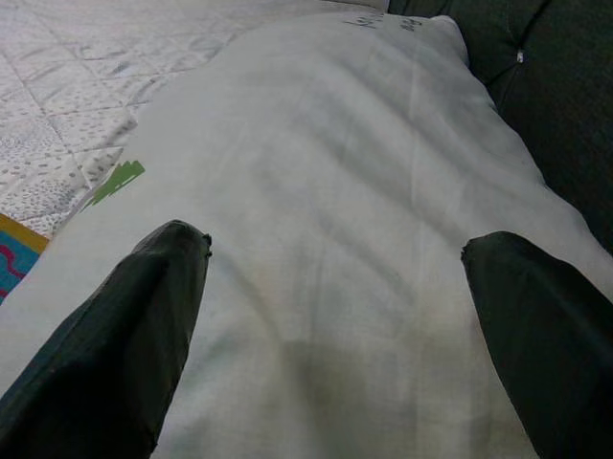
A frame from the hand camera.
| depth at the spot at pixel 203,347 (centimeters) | 13.8 |
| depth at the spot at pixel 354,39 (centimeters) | 31.3 |
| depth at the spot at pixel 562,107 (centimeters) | 28.9 |
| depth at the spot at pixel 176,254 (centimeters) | 7.9 |
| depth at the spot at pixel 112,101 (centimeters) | 57.9 |
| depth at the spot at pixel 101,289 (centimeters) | 6.7 |
